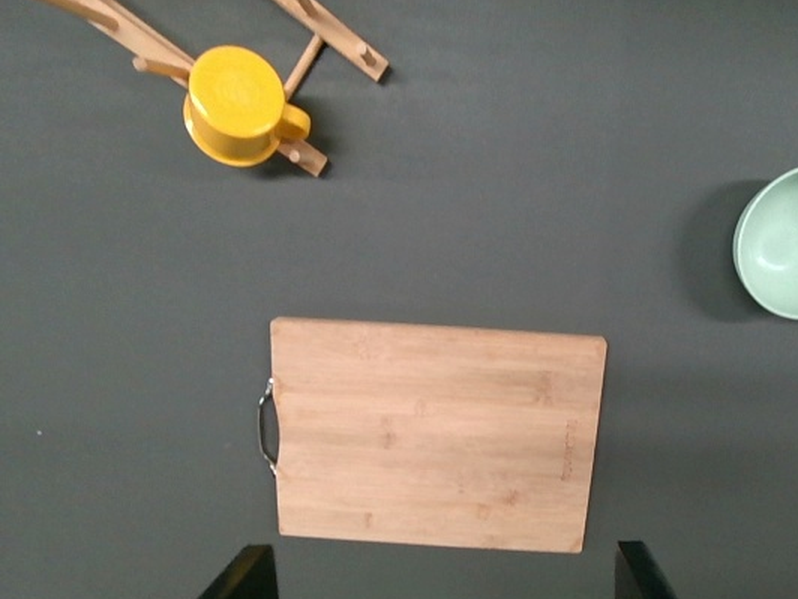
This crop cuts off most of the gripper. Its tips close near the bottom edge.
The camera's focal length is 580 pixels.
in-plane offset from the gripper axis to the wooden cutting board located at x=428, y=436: Left: 1.9 inches, down: 2.1 inches.
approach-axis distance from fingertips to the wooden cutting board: 17.1 inches.
